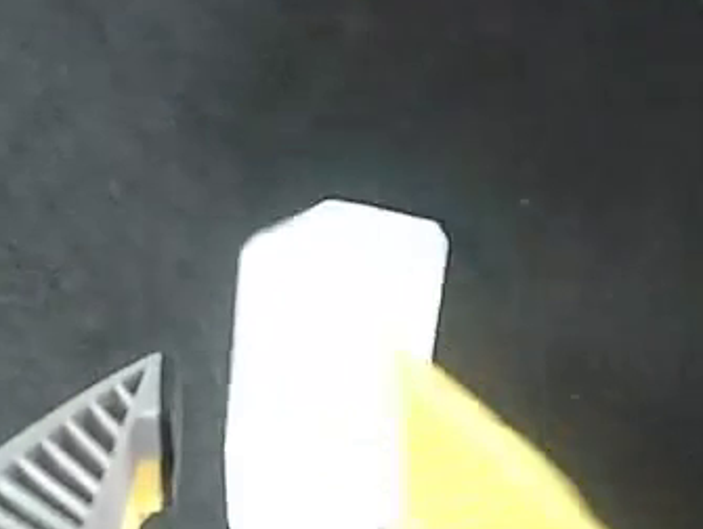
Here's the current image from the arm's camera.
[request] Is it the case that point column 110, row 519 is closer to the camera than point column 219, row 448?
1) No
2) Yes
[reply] 2) Yes
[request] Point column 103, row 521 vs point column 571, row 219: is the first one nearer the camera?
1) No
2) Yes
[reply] 2) Yes
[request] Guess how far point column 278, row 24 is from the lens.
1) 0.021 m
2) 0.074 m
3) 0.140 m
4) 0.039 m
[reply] 3) 0.140 m
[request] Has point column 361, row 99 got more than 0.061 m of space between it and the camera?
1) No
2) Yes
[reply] 2) Yes
